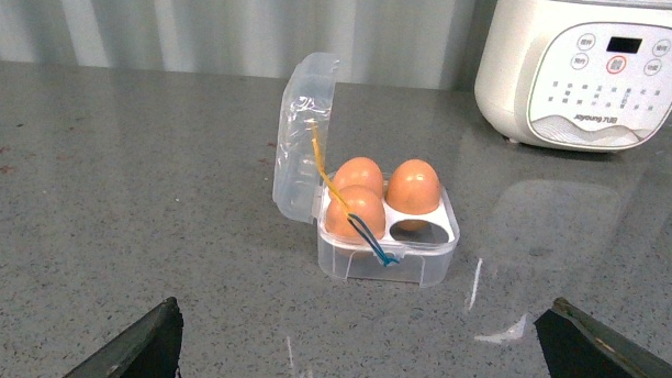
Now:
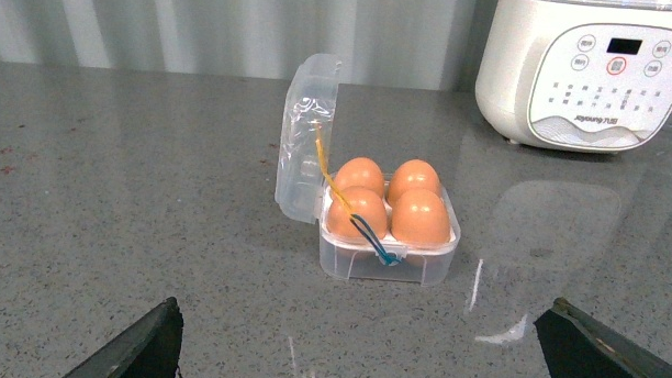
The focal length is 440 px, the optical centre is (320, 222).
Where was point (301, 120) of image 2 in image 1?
[297, 119]
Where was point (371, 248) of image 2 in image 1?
[369, 248]
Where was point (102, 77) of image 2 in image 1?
[101, 76]
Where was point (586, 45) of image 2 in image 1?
[586, 44]
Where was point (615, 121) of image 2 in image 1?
[615, 120]
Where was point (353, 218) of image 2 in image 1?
[350, 217]
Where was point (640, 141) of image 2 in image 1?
[640, 140]
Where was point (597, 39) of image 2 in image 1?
[597, 37]
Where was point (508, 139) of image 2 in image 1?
[508, 138]
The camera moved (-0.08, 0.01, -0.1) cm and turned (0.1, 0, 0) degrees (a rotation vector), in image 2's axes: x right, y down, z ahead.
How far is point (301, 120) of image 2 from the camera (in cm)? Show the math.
In image 1: (297, 119)
Lens distortion: small
Corrected for the turn = (297, 119) rotated by (-0.1, 0, 0) degrees = (297, 120)
Shift in x = 297 - 301 = -4 px, too small to triangulate
Depth ~ 27.3 cm
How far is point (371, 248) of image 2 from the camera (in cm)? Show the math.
In image 1: (369, 248)
Lens distortion: small
Corrected for the turn = (369, 248) rotated by (-0.1, 0, 0) degrees = (369, 249)
Shift in x = 369 - 371 = -2 px, too small to triangulate
Depth ~ 29.2 cm
